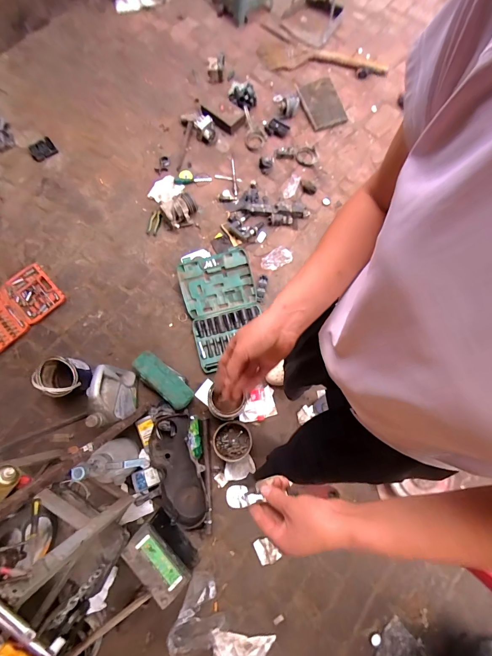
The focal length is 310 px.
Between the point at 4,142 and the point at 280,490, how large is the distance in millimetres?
1958

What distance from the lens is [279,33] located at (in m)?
1.88

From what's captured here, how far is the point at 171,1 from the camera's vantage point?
67.96 inches

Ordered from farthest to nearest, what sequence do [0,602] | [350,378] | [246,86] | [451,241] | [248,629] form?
[246,86], [248,629], [0,602], [350,378], [451,241]

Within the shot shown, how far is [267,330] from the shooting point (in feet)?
1.29

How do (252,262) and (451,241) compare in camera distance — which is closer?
(451,241)

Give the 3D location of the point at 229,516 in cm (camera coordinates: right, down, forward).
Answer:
(-6.4, 72.8, 120.7)

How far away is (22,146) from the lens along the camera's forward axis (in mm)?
1505

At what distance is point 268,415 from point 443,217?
4.014ft

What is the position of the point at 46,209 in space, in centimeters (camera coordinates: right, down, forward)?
(-91.8, -54.5, 143.1)

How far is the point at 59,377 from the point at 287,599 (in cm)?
123.2

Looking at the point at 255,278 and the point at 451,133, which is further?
the point at 255,278

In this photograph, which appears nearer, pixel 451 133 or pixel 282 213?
pixel 451 133

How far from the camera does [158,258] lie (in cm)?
143.8

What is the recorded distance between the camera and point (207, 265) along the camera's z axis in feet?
4.51

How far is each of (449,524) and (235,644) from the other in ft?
4.07

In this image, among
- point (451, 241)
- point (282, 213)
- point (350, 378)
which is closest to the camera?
point (451, 241)

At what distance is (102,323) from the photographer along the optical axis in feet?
4.47

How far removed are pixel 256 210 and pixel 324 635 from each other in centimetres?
175.5

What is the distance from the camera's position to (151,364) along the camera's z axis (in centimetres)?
125.5

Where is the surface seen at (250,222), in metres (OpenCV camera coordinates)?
(0.021, -0.510, 1.508)

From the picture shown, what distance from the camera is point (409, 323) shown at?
0.836 feet

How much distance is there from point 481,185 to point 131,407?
1.24 metres
